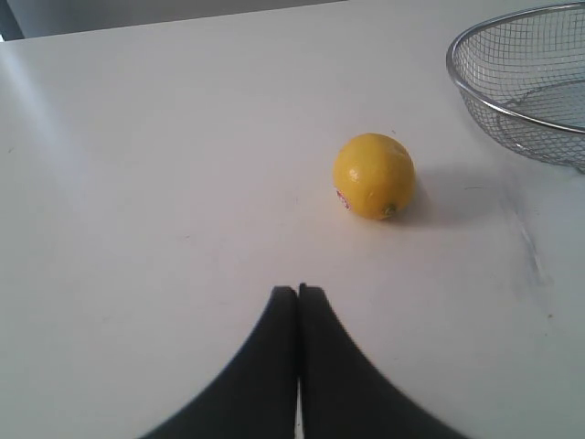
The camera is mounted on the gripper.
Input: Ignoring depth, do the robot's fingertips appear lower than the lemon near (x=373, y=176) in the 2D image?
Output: Yep.
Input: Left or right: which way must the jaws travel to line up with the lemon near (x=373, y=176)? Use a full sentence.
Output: From the hand's current position, the lemon near (x=373, y=176) is to the right.
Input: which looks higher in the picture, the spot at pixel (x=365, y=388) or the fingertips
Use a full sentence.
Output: The fingertips are higher in the picture.
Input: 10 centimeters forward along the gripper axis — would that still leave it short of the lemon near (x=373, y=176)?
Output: yep
